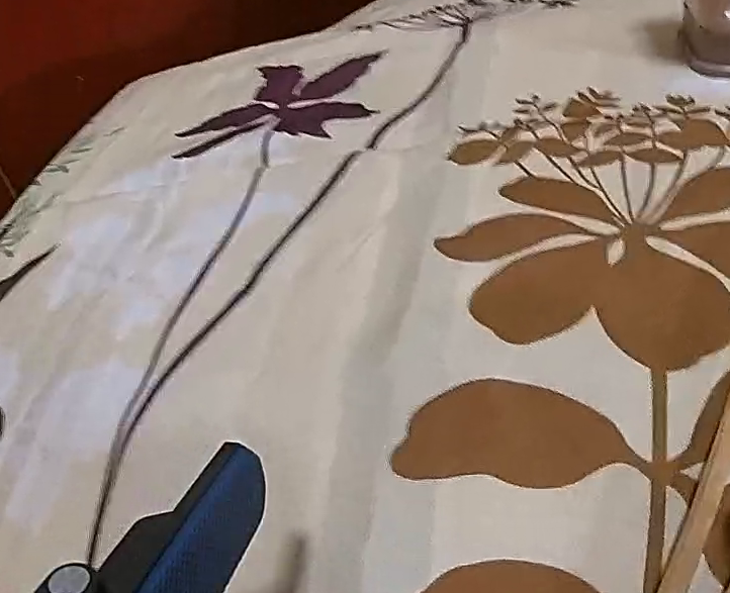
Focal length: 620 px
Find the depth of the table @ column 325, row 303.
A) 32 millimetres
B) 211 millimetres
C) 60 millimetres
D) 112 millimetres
B

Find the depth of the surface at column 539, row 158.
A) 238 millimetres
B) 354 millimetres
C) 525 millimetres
A

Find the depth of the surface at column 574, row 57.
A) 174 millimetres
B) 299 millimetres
B

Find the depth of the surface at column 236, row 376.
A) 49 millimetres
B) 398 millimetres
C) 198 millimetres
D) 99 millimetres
C

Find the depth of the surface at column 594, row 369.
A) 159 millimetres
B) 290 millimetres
A

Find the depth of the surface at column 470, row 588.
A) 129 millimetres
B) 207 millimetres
A

